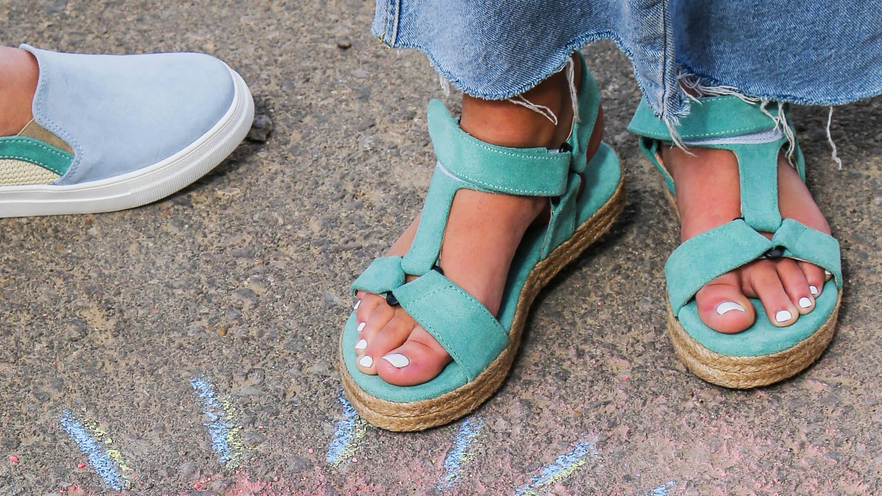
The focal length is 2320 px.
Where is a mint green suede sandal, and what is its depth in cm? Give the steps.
Location: (528, 276)
Edges: (374, 426), (596, 82)
Apparent span = √((596 − 374)² + (426 − 82)²) = 409 px
Real span ≈ 23.7 cm
Distance from the camera = focal length × real span / apparent span = 2320 × 23.7 / 409 = 134.4 cm
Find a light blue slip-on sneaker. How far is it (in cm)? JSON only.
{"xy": [60, 145], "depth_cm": 146.1}
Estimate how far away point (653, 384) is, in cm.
135.0
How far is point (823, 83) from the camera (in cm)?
134.3
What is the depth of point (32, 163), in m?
1.461
